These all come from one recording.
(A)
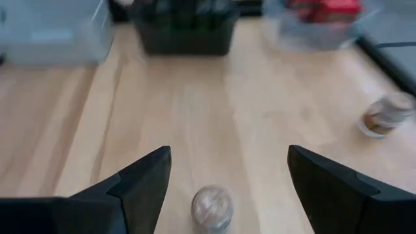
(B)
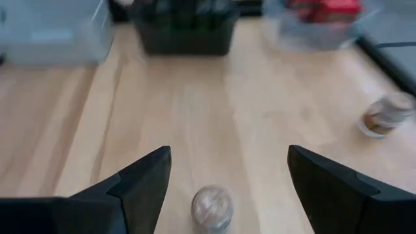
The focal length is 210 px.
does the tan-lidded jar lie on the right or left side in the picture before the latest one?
Right.
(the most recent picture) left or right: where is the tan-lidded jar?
Right.
